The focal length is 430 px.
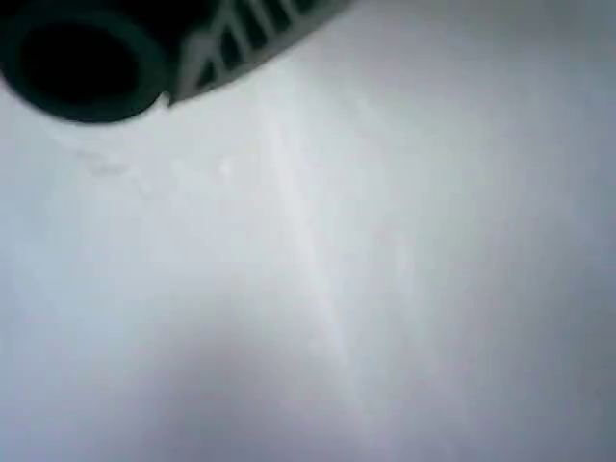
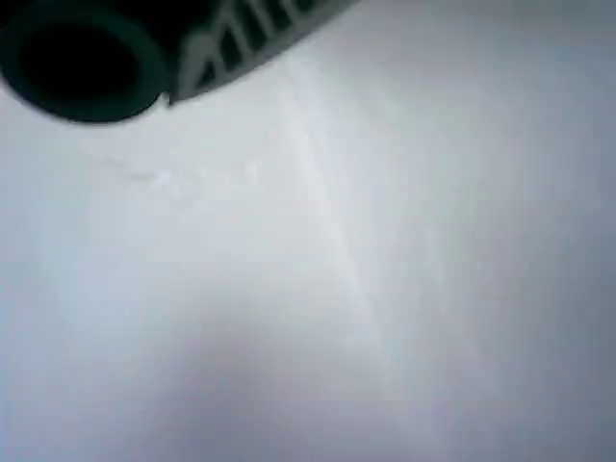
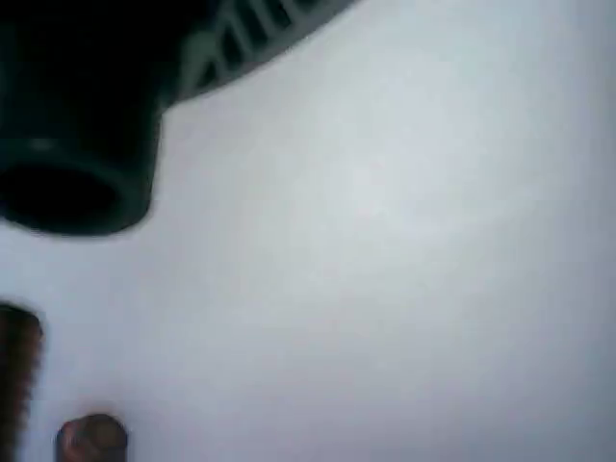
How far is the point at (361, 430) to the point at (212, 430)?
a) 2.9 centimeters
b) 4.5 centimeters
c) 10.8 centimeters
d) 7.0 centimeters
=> d)
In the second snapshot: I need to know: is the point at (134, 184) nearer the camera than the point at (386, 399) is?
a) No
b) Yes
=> b)
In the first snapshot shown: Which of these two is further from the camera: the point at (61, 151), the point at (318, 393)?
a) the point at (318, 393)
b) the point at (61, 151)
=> a)
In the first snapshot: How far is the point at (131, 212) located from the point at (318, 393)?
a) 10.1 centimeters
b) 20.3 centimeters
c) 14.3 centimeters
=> c)
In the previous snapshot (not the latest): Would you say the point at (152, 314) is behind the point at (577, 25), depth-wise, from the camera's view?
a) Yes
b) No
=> a)
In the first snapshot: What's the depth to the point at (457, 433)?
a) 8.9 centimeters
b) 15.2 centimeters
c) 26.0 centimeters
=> c)
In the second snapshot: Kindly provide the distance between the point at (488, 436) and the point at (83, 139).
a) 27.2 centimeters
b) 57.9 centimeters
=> a)
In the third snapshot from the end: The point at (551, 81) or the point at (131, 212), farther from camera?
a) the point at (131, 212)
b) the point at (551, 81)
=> a)
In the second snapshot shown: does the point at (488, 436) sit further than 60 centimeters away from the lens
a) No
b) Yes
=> a)
